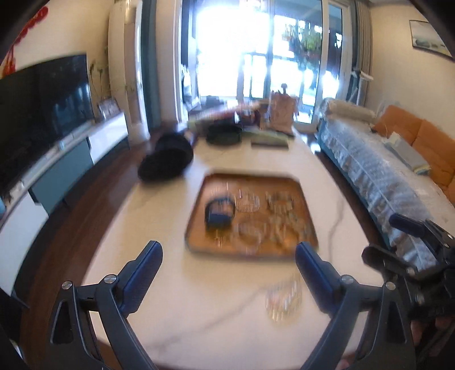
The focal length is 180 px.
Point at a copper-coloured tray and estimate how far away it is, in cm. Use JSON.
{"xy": [199, 224], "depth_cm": 34.9}
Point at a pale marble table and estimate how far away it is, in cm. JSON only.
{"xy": [177, 307], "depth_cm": 21.7}
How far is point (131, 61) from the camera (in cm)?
117.4
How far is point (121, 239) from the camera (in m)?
0.306
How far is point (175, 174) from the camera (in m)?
0.449
